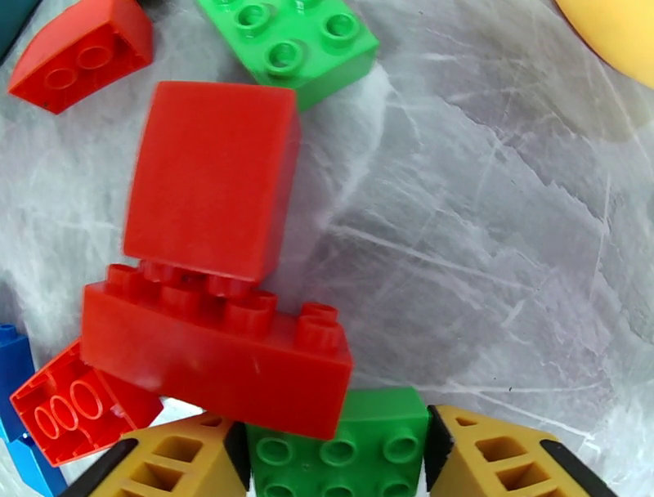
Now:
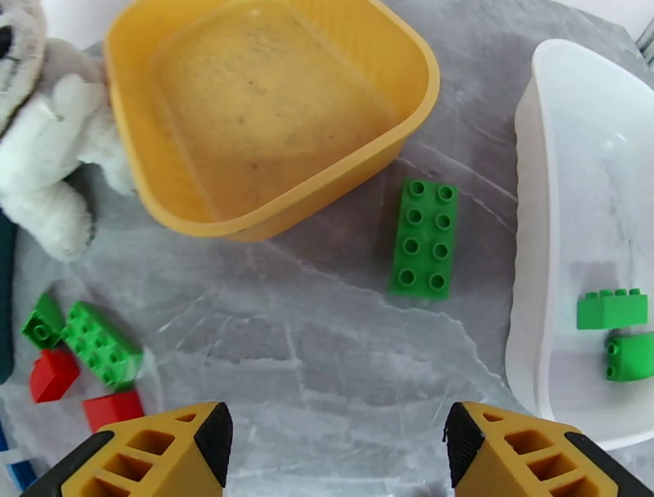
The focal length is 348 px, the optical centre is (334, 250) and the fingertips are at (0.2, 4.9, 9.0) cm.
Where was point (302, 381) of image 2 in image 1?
[601, 259]
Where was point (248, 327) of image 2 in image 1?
[572, 144]
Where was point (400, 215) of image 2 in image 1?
out of view
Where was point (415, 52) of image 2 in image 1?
out of view
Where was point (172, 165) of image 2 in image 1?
out of view
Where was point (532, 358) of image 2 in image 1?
out of view
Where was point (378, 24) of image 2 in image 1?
out of view
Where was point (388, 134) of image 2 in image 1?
out of view
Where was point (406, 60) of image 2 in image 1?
out of view
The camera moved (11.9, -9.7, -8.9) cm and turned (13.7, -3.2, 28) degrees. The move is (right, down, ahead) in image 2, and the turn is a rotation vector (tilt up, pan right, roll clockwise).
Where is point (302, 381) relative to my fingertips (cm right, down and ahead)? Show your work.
Same point in image 1: (601, 259)
Lens distortion: too large to triangulate
Estimated depth ≈ 18.5 cm
Right of the camera ≈ -1.8 cm
Down from the camera ≈ 7.4 cm
Offset = (right, down, depth) - fingertips = (-1.8, 7.4, 18.5) - (0.2, 4.9, 9.0) = (-2.0, 2.5, 9.5) cm
Between the fingers? no
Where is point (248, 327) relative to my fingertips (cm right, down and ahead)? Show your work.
Same point in image 1: (572, 144)
Lens distortion: too large to triangulate
Estimated depth ≈ 19.3 cm
Right of the camera ≈ -5.0 cm
Down from the camera ≈ 4.4 cm
Offset = (right, down, depth) - fingertips = (-5.0, 4.4, 19.3) - (0.2, 4.9, 9.0) = (-5.2, -0.5, 10.3) cm
Between the fingers? no
